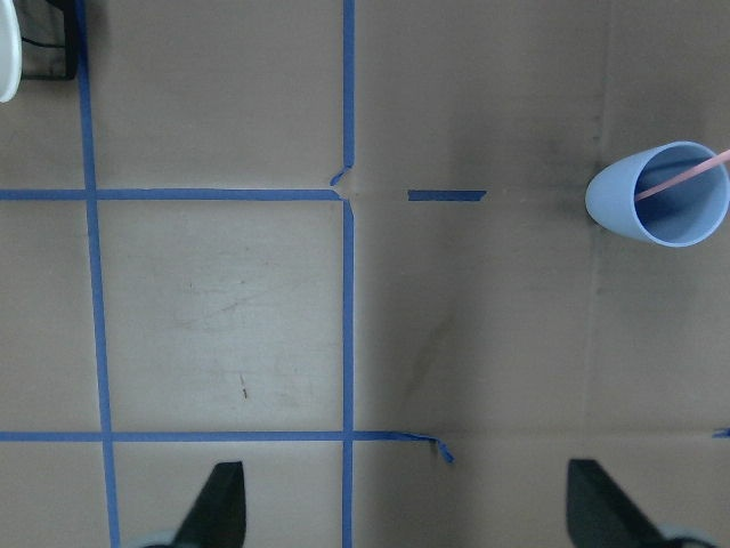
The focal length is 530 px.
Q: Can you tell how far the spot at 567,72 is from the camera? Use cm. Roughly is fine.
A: 48 cm
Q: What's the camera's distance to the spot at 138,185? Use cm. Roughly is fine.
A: 49 cm
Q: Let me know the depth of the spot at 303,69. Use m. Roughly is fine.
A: 0.48 m
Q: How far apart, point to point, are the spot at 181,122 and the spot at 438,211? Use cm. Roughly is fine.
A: 25 cm
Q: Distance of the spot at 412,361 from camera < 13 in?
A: no
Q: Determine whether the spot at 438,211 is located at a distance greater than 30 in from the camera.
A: no
